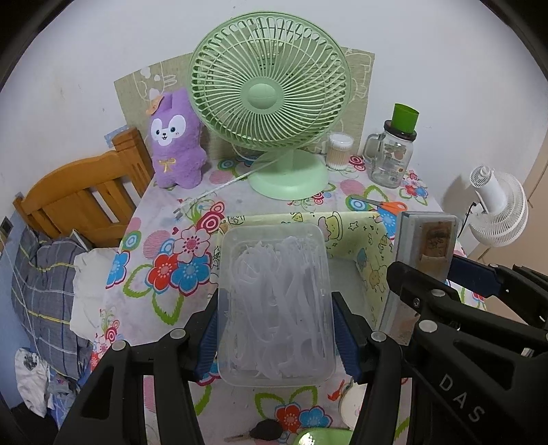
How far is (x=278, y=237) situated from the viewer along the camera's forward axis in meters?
0.119

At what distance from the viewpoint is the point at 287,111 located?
22.2 centimetres

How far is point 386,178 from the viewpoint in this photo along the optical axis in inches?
15.71

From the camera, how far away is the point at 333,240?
269 mm

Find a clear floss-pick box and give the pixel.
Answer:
[276,301]

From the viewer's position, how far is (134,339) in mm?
238

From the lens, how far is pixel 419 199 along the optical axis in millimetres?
399

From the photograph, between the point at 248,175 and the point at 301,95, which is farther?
the point at 248,175

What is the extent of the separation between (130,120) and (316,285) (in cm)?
56.9

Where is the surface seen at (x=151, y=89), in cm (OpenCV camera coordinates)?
(-28.3, -34.1, 32.2)

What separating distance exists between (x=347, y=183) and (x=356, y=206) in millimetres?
70

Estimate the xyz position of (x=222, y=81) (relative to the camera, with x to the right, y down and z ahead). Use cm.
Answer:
(-6.5, -18.8, 19.4)

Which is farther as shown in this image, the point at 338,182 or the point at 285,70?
the point at 338,182

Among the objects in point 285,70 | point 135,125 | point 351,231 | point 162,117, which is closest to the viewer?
point 285,70

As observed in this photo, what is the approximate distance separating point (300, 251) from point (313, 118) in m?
0.204

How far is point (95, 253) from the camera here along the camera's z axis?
1.328 ft

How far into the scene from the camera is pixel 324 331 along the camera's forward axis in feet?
0.293

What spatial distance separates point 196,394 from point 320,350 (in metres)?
0.222
